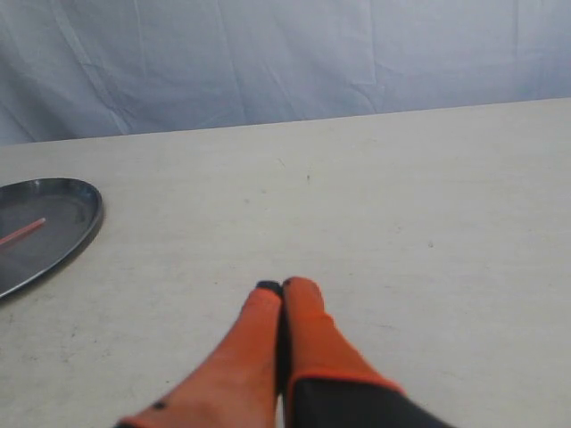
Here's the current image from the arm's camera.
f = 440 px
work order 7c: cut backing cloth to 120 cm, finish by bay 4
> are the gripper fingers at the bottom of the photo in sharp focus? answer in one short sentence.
no, they look blurry, especially toward the bottom edge.
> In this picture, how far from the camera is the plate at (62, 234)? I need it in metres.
0.510 metres.
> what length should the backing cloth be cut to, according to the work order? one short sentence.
the backing cloth should be cut to 120 cm.
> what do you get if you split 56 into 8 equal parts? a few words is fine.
7 in each part
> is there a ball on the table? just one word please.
no
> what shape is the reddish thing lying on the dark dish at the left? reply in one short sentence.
it's long and thin, like a stick.
